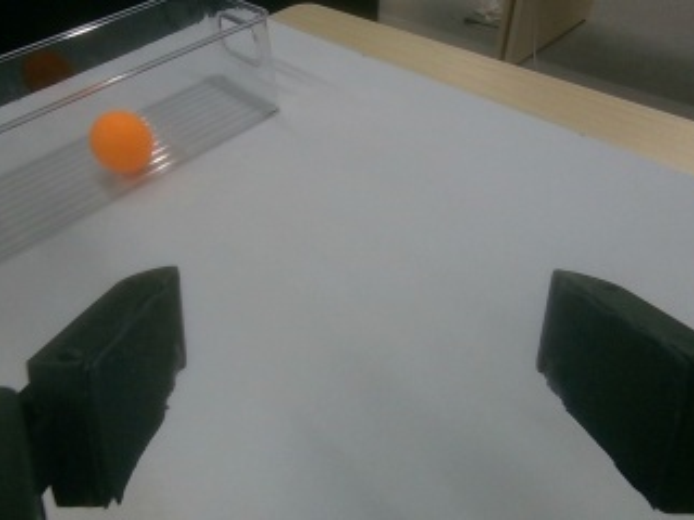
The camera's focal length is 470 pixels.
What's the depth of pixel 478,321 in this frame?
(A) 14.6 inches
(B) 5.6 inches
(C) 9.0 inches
C
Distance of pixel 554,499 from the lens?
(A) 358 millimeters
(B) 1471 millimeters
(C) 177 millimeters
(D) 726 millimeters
C
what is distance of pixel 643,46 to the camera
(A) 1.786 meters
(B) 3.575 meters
A
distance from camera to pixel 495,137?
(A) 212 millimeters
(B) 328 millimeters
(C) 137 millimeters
B
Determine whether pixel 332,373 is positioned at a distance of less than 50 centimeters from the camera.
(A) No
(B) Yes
B
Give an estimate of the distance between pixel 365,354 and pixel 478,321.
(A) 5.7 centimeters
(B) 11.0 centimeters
A
